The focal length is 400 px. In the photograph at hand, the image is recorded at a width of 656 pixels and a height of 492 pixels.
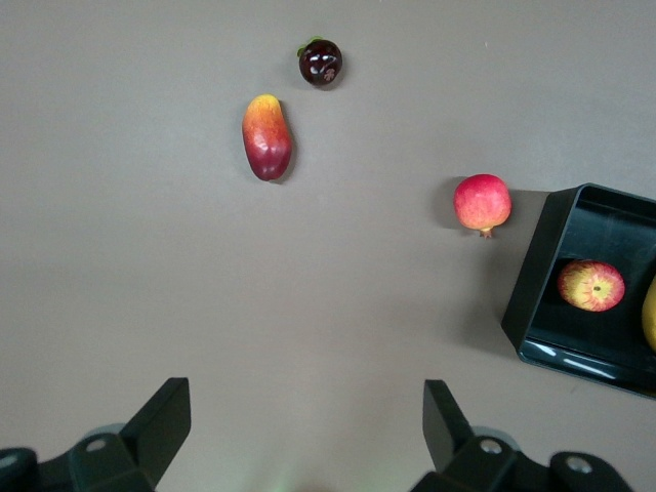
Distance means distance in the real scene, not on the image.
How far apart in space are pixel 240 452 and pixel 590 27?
2.807ft

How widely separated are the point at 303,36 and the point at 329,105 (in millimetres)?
105

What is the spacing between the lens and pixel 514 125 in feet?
1.879

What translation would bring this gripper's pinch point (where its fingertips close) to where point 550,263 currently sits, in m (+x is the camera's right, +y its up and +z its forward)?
(0.289, 0.045, 0.337)

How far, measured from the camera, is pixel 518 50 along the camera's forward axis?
557mm

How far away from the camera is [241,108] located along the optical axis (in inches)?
23.80

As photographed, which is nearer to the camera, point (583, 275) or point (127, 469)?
point (127, 469)

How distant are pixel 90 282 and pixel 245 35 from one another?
0.476 meters

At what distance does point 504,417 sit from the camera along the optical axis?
64.1cm

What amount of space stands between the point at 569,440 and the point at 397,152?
53.9 centimetres

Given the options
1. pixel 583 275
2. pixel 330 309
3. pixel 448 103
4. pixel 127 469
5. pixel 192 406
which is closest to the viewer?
pixel 127 469

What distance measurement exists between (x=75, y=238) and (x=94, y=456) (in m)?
0.676

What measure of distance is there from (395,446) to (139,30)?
30.72 inches

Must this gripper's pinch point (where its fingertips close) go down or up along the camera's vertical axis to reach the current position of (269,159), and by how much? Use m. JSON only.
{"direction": "up", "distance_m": 0.191}

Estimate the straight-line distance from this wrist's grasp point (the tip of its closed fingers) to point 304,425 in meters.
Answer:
0.564

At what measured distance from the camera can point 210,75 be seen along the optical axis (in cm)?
60.1

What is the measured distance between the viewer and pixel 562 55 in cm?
55.3

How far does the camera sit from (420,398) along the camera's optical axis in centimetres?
64.9

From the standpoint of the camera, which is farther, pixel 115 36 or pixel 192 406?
pixel 192 406

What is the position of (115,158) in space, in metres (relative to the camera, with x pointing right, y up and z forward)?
(-0.347, 0.148, 0.634)

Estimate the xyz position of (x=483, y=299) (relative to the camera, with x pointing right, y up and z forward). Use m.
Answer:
(0.236, -0.077, 0.615)

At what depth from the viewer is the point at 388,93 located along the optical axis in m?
0.582

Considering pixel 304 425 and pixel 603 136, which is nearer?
pixel 603 136

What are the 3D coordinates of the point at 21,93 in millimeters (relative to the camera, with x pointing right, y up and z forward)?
(-498, 251, 632)

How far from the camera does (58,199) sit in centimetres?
65.3

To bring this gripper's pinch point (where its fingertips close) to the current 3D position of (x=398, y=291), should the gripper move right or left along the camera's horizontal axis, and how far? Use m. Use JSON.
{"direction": "right", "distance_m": 0.115}

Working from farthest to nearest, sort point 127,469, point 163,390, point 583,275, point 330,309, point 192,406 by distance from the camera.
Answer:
1. point 192,406
2. point 330,309
3. point 583,275
4. point 163,390
5. point 127,469
